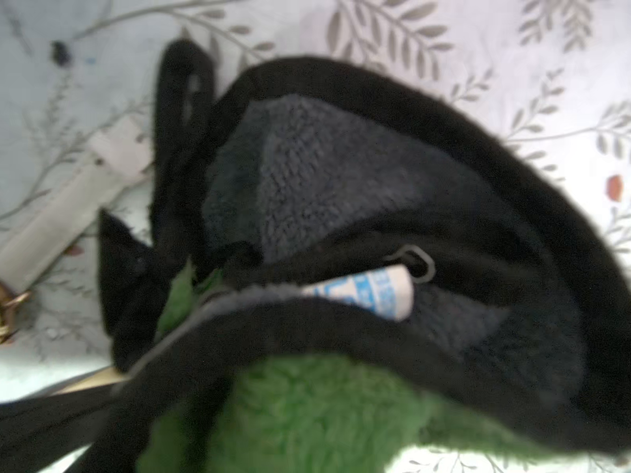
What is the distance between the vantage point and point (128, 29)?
0.073m

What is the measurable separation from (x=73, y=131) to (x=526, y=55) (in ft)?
0.470

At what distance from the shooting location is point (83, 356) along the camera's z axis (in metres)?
0.104

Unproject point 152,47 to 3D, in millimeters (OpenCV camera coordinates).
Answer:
(-47, -51, 75)

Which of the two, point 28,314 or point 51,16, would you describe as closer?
point 51,16

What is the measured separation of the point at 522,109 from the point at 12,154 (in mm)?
165

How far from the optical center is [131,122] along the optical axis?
0.080m

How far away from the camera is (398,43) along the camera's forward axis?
8.0 centimetres

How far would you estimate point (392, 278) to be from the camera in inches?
2.68

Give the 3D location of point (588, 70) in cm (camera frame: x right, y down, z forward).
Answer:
(8.9, -5.0, 8.7)

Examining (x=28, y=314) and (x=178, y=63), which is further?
(x=28, y=314)

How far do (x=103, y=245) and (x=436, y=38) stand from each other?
12.5cm

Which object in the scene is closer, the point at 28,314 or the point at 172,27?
the point at 172,27

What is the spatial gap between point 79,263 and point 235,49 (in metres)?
0.087

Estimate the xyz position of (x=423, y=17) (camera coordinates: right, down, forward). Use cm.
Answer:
(3.2, -6.1, 7.8)

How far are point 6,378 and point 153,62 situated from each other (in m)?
0.131

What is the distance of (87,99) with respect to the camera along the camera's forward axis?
3.03 inches

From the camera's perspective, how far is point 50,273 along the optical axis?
0.092 m

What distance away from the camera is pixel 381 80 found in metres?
0.079

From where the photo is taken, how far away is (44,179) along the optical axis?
0.272ft
